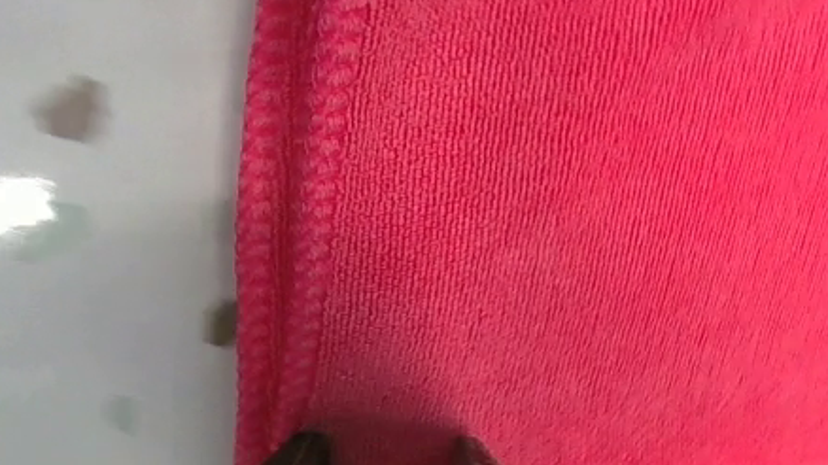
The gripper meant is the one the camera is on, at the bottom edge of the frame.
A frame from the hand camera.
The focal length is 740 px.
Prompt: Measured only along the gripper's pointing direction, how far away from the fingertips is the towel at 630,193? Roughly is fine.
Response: The towel at 630,193: 3 centimeters.

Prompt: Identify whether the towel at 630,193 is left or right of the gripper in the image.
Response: Right, as far as I can tell.

